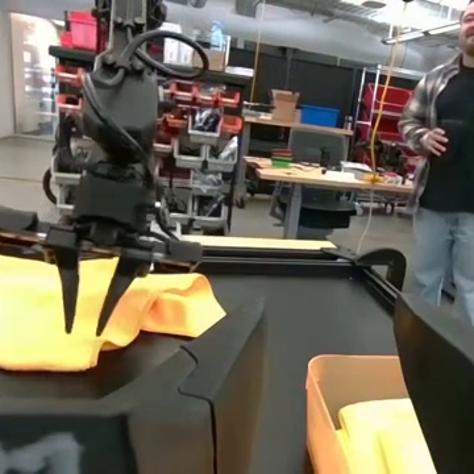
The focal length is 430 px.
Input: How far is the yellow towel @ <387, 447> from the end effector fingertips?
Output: 9.1 inches
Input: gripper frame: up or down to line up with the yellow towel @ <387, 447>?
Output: down
